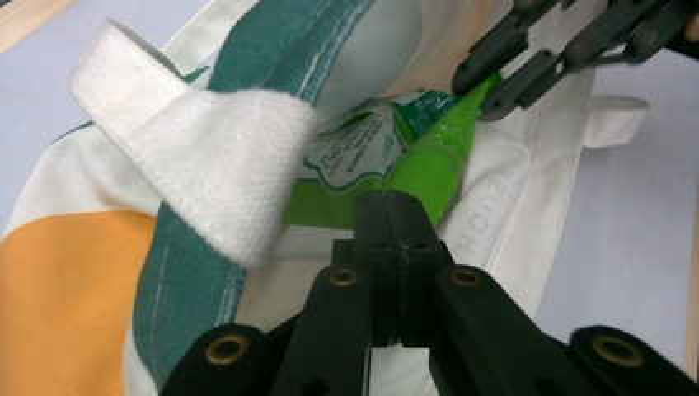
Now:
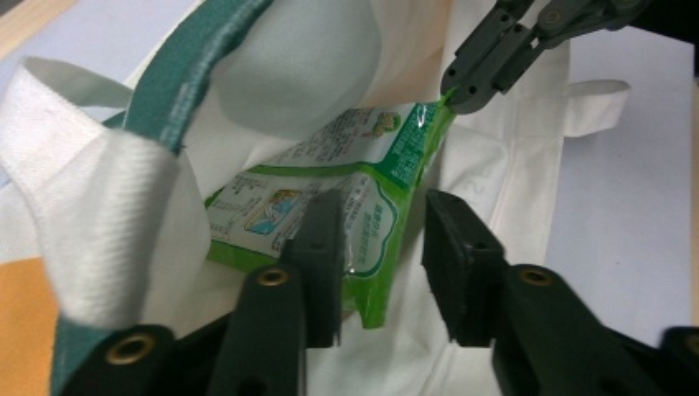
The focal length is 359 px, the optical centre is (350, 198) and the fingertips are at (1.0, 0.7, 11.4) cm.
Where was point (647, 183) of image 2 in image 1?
[655, 197]
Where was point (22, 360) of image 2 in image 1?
[61, 306]
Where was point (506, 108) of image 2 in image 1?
[529, 114]
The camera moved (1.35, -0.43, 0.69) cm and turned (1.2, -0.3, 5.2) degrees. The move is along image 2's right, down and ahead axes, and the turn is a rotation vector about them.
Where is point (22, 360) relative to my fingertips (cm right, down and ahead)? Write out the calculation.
Match in image 1: (61, 306)
Lens distortion: small
Without the rotation = (61, 306) rotated by (-1.2, 0.3, -5.2) degrees = (73, 340)
Disparity in x = 73 - 22 = 51 px
Pixels from centre = 73 - 350 = -277 px
Depth = (focal length * move right - pixels from centre * move ahead) / disparity = (359 * 1.35 - (-277) * 0.69) / 51 = (484.65 - (-191.13)) / 51 = 675.78 / 51 = 13.3 cm
Right of the camera = (x - centre x) * depth / focal length = (22 - 350) * 13.3 / 359 = -12.2 cm
Down from the camera = (y - centre y) * depth / focal length = (360 - 198) * 13.3 / 359 = 6.0 cm
Offset = (right, down, depth) - fingertips = (-12.2, 6.0, 13.3) - (1.0, 0.7, 11.4) = (-13.2, 5.3, 1.9) cm
If I closed now, would that point be between the fingertips? no
